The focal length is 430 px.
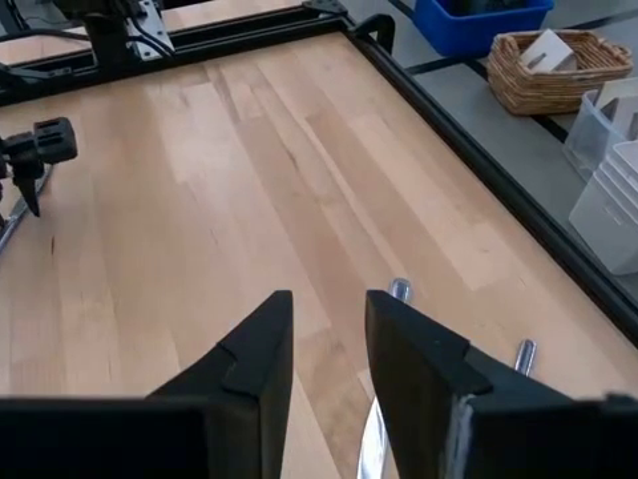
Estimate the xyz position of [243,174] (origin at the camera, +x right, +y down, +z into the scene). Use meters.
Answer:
(-0.091, -0.078, 0.515)

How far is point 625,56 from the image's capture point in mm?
1834

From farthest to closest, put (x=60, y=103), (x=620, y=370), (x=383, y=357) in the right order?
(x=60, y=103)
(x=620, y=370)
(x=383, y=357)

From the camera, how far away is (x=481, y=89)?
2052mm

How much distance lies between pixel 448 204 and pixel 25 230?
1.545ft

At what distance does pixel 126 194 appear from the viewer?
490 millimetres

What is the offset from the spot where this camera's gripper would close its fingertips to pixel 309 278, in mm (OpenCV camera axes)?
(-14, 21, 321)

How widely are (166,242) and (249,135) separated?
0.191 metres

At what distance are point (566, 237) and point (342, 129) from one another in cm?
28.8

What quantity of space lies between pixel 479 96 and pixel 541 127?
30.6 cm

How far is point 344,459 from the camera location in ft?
1.096

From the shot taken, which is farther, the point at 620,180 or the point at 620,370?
the point at 620,180

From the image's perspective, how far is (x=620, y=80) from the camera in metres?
1.649

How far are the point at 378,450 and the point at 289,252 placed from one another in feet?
0.662

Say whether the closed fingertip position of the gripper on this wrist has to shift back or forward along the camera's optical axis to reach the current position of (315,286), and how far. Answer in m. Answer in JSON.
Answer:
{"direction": "forward", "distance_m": 0.316}

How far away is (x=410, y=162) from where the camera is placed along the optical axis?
0.536 metres

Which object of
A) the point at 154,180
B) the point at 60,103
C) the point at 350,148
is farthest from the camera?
the point at 60,103

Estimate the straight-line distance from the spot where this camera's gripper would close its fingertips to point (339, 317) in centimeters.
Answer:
30.3

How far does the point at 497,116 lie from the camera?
6.342 feet

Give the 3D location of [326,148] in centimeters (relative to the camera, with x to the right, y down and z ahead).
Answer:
(0.8, -11.5, 54.9)

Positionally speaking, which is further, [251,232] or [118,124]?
[118,124]

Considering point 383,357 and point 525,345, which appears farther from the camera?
point 525,345

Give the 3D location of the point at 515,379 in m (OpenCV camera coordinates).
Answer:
(0.028, 0.020, 0.065)

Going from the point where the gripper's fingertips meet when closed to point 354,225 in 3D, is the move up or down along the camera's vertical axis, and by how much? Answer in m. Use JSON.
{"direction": "up", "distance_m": 0.033}

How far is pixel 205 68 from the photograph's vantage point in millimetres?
653

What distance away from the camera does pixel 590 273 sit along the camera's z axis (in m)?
0.427

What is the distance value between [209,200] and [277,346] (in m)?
0.438
